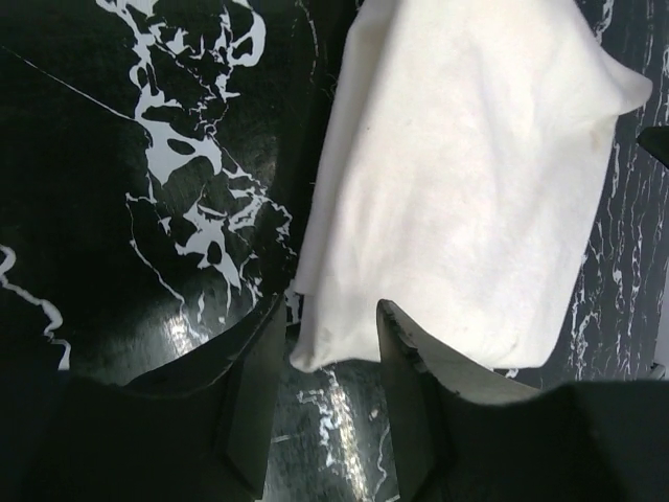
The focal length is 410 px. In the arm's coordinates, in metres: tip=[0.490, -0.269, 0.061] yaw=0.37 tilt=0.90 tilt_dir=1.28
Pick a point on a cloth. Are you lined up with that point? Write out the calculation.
Cloth: at (477, 109)
Going straight down, the gripper lands at: (270, 281)
Error right in the image ≈ 0.095 m
Error up in the image ≈ 0.080 m
Image right, in the arm's axes = (cos(yaw), sin(yaw)) = (cos(0.37), sin(0.37)) = (0.932, 0.362)
Image up, in the arm's axes = (-sin(yaw), cos(yaw)) = (-0.362, 0.932)
Move = error right * image right + error up * image up = 0.095 * (0.932, 0.362) + 0.080 * (-0.362, 0.932) = (0.060, 0.109) m
Goal = tip + move = (0.490, -0.269) + (0.060, 0.109) = (0.550, -0.160) m
Distance to move = sqrt(0.060^2 + 0.109^2) = 0.124 m
Lined up (within 0.02 m)? 0.124 >= 0.02, so no
